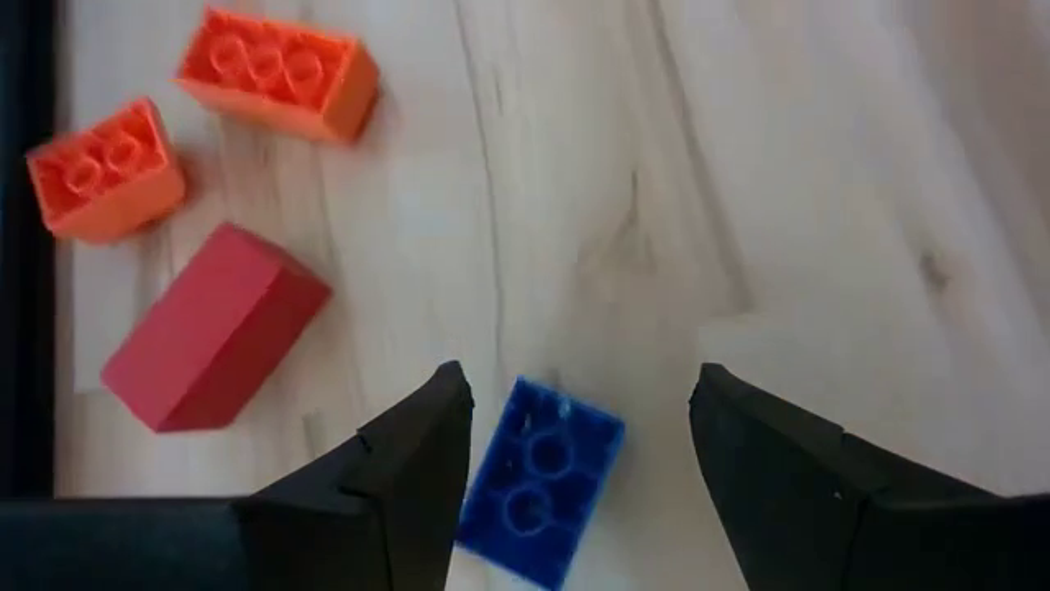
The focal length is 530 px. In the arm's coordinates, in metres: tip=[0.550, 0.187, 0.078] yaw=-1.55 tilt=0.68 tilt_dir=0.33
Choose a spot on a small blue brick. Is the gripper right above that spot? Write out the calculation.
Small blue brick: at (542, 483)
Going straight down, the gripper lands at: (600, 409)
Gap right in the image ≈ -0.016 m
Gap up in the image ≈ -0.019 m
Image right, in the arm's axes = (cos(yaw), sin(yaw)) = (cos(-1.55), sin(-1.55)) = (0.021, -1.000)
Image up, in the arm's axes = (-sin(yaw), cos(yaw)) = (1.000, 0.021)
Move = gap right × image right + gap up × image up = -0.016 × (0.021, -1.000) + (-0.019) × (1.000, 0.021) = (-0.019, 0.016) m
Goal = tip + move = (0.550, 0.187) + (-0.019, 0.016) = (0.531, 0.203) m
Distance to move = √((-0.019)² + 0.016²) = 0.025 m
Lined up (within 0.02 m)? 0.025 ≥ 0.02, so no
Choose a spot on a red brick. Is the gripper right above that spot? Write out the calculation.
Red brick: at (215, 329)
Going straight down, the gripper lands at: (600, 409)
Gap right in the image ≈ -0.111 m
Gap up in the image ≈ 0.024 m
Image right, in the arm's axes = (cos(yaw), sin(yaw)) = (cos(-1.55), sin(-1.55)) = (0.021, -1.000)
Image up, in the arm's axes = (-sin(yaw), cos(yaw)) = (1.000, 0.021)
Move = gap right × image right + gap up × image up = -0.111 × (0.021, -1.000) + 0.024 × (1.000, 0.021) = (0.022, 0.112) m
Goal = tip + move = (0.550, 0.187) + (0.022, 0.112) = (0.572, 0.299) m
Distance to move = √(0.022² + 0.112²) = 0.114 m
Lined up (within 0.02 m)? 0.114 ≥ 0.02, so no
